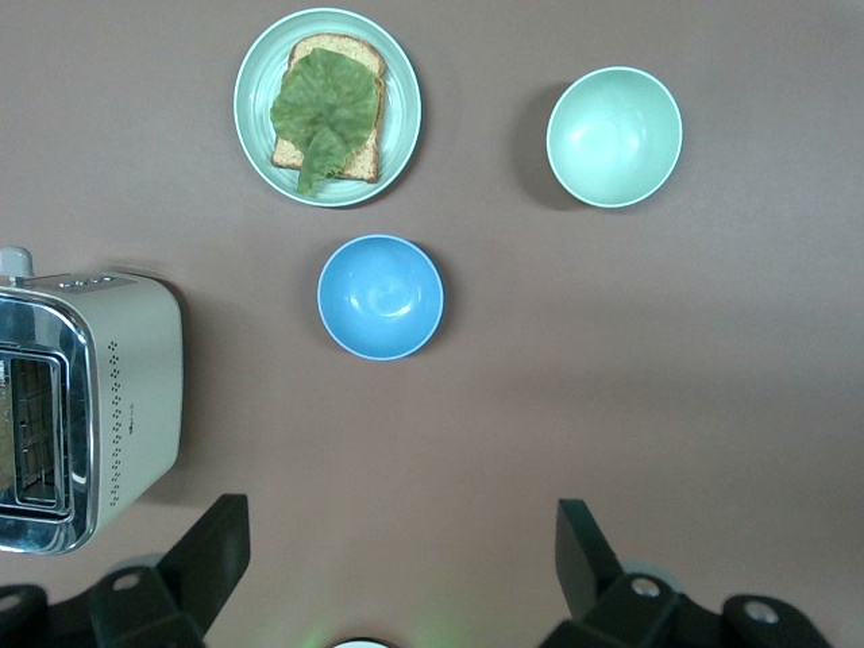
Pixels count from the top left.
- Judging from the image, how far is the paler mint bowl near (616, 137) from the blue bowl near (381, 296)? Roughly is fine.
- 0.31 m.
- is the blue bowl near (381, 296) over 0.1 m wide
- Yes.
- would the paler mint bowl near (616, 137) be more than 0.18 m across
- No.
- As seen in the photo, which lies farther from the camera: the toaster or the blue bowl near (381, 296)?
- The blue bowl.
